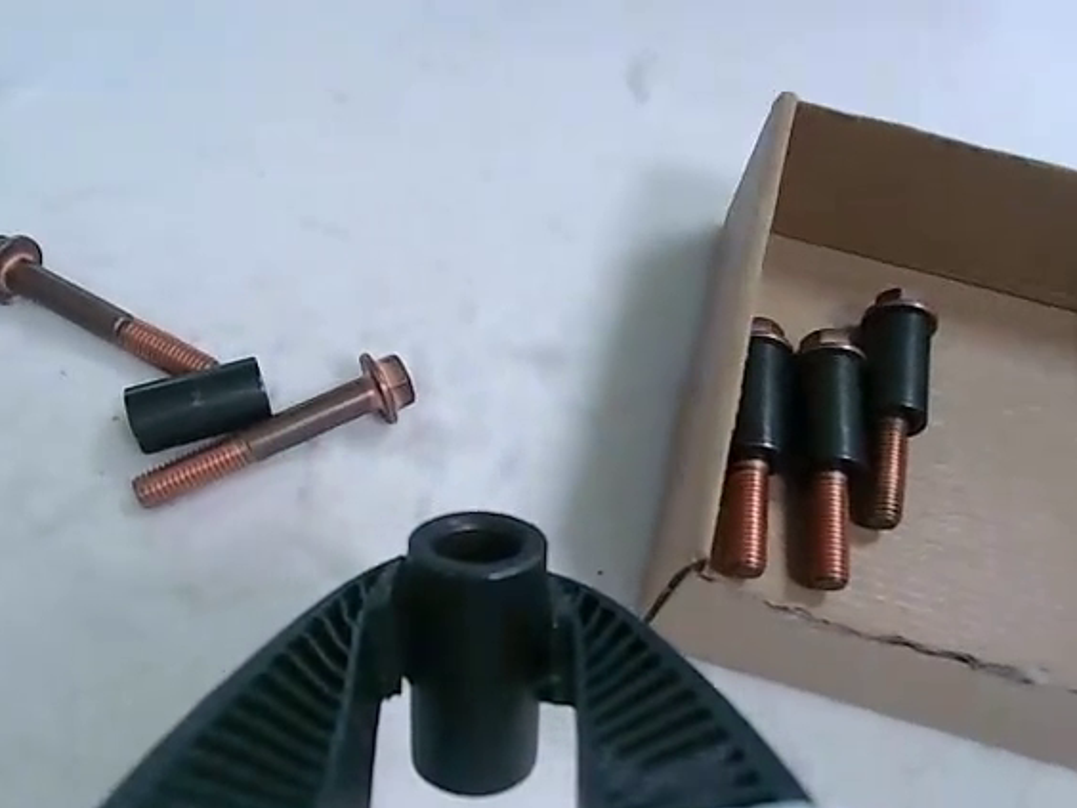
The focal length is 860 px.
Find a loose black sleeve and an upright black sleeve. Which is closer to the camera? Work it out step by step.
Loose black sleeve: pixel (197, 402), depth ≈ 21.7 cm
Upright black sleeve: pixel (478, 659), depth ≈ 11.8 cm
Comparison: 11.8 < 21.7
Closer: upright black sleeve
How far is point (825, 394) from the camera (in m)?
0.231
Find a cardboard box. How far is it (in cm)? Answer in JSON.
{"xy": [717, 413], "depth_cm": 19.2}
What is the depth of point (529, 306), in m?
0.263
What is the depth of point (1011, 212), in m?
0.250
